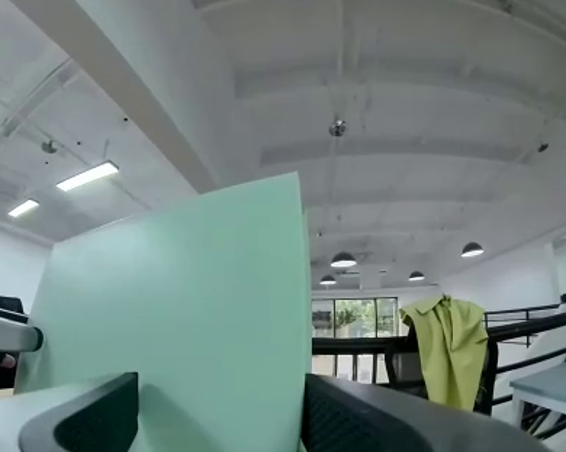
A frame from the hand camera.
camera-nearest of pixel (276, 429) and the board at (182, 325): pixel (276, 429)
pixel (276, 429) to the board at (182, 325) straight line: 6 cm
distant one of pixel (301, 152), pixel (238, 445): pixel (301, 152)
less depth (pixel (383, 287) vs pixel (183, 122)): pixel (183, 122)
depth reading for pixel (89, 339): 8 cm
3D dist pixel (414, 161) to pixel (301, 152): 208 cm
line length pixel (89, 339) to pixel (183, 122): 146 cm
